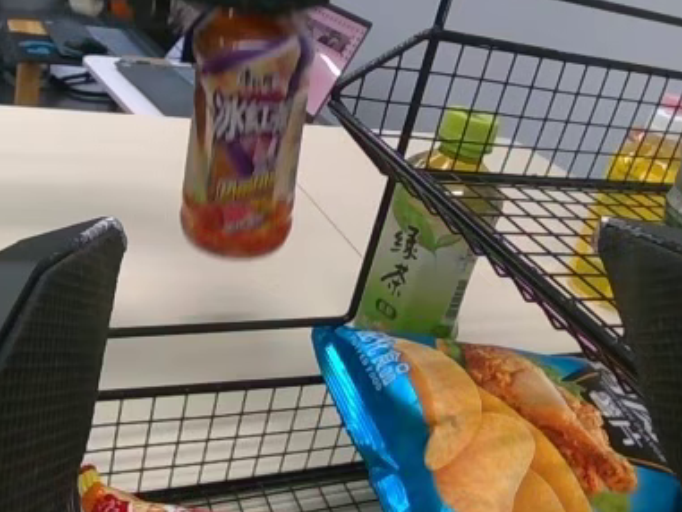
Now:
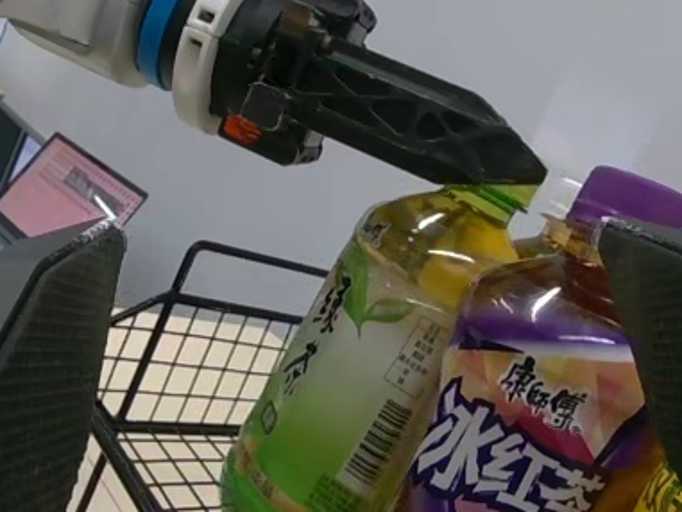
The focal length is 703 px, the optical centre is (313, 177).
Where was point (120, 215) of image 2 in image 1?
[346, 49]
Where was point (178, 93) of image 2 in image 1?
moved
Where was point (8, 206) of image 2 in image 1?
hidden
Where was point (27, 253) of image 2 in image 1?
on the gripper
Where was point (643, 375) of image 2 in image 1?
on the gripper
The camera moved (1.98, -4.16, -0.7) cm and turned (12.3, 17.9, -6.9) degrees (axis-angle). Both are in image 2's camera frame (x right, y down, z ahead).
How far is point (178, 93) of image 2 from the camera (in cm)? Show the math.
Match in image 1: it moved, so can't triangulate
Estimated depth ≈ 23.5 cm
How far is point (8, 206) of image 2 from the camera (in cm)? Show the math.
Match in image 1: hidden, so can't triangulate
Estimated depth ≈ 126.9 cm
